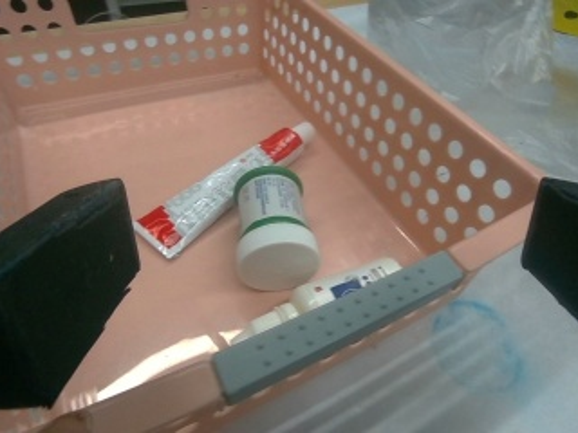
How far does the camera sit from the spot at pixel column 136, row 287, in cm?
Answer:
20.1
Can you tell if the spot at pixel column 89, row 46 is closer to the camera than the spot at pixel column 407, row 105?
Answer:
No.
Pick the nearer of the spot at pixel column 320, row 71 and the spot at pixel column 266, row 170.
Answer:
spot at pixel column 266, row 170
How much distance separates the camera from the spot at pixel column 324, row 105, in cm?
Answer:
27.7
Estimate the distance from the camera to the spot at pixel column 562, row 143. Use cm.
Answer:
30.9
